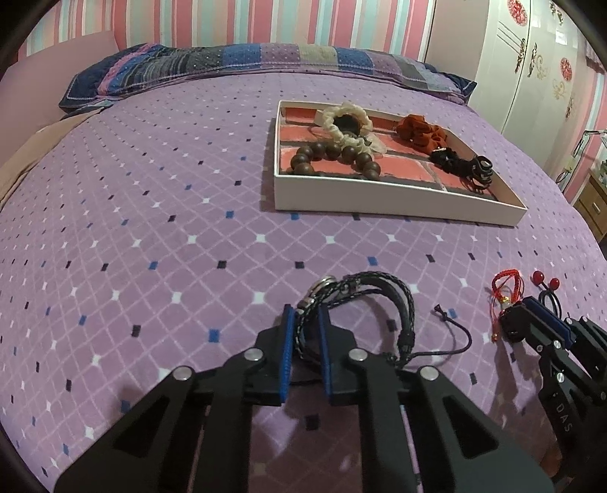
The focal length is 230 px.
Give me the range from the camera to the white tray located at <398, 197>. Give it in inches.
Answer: 7.4 in
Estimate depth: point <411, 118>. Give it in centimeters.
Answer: 29.5 cm
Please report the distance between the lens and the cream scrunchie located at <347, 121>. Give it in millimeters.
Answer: 270 mm
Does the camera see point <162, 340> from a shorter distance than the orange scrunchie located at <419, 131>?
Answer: yep
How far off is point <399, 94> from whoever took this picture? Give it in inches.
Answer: 26.1 in
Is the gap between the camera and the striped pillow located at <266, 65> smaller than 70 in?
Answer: yep
